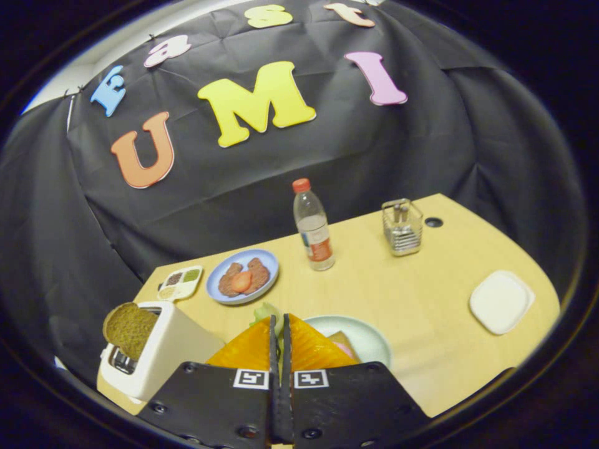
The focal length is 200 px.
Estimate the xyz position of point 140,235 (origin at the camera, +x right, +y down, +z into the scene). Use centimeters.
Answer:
(-71.8, 5.3, 70.2)

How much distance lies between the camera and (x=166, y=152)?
60.6 centimetres

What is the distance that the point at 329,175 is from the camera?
699mm

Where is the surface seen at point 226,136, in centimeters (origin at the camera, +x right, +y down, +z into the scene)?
(-25.3, -36.5, 62.0)

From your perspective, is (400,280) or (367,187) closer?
(400,280)

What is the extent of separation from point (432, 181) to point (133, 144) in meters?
1.299

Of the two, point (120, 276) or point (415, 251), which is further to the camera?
point (120, 276)

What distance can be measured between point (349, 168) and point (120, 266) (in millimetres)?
1124

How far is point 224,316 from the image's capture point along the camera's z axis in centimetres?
38.4

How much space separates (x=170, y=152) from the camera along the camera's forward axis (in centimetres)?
61.0

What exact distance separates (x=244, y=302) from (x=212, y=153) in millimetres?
583

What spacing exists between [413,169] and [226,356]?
0.881 m

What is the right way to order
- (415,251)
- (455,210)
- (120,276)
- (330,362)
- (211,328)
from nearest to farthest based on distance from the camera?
(330,362), (211,328), (415,251), (455,210), (120,276)

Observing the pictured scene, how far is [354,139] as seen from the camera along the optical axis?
0.642 meters

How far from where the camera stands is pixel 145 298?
47.6 centimetres

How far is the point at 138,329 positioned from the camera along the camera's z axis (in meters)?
0.172

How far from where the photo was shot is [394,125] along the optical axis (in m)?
0.615

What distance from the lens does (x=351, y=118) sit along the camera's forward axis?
0.604 m

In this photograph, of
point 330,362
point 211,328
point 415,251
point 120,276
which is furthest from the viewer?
point 120,276

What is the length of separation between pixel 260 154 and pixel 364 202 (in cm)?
43.8

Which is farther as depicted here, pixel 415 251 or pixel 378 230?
pixel 378 230

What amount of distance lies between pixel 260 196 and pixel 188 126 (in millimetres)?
433

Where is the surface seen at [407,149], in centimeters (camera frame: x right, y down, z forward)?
(43.8, -34.3, 66.4)
